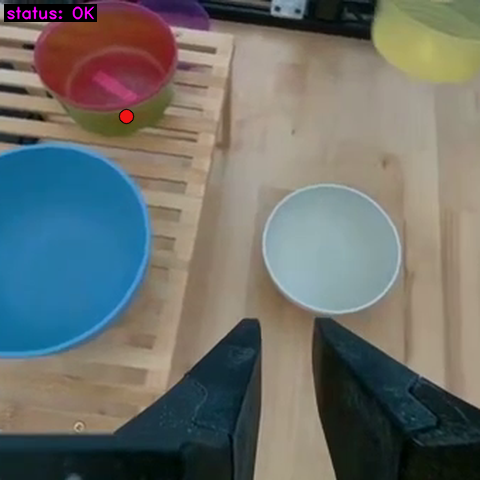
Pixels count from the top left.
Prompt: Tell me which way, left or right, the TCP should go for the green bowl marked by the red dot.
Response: left

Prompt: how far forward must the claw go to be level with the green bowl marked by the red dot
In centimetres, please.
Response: 30.2 cm

